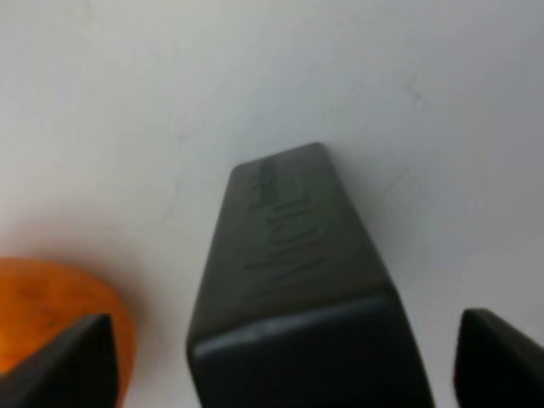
Q1. The spot at pixel (363, 112) vs the dark pump bottle @ (293, 256): is the first one farther from the camera? Answer yes or no.
A1. yes

Q2. The spot at pixel (310, 302) vs the spot at pixel (415, 110): is the first one farther from the camera? Answer yes or no.
A2. no

Q3. From the camera, how far is the spot at pixel (427, 245)?
A3. about 179 mm

